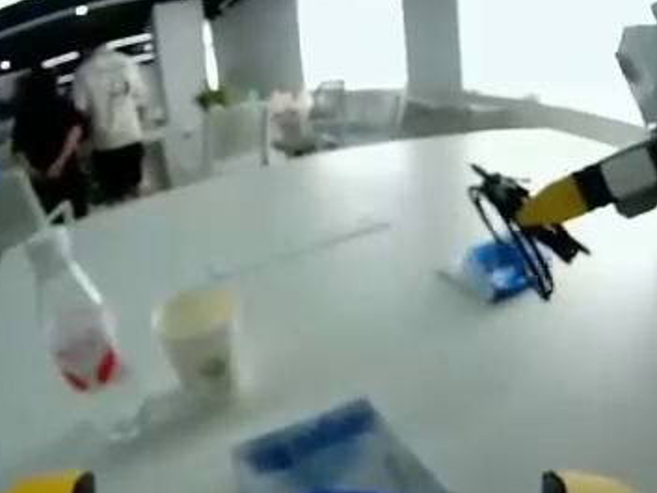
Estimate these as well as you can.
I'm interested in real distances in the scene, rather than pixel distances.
From the spot at pixel (216,285), how far is the spot at pixel (19,181)?
~1.89 m.
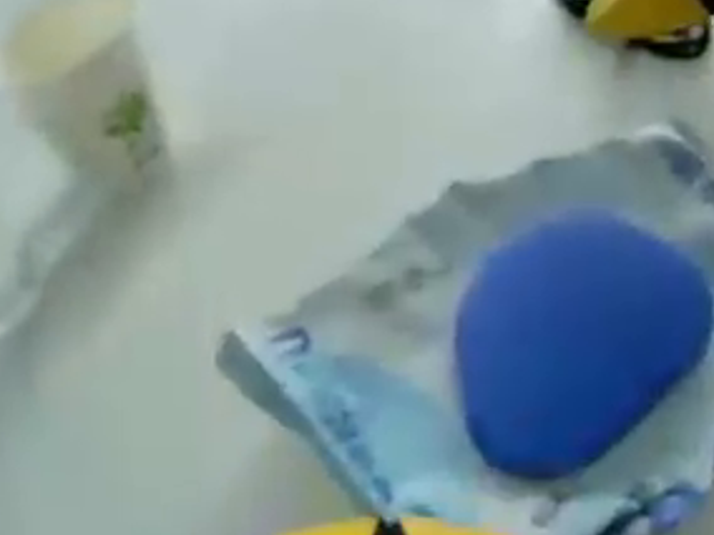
From the spot at pixel (446,56), how far is the spot at pixel (290,252)?
~0.13 m.
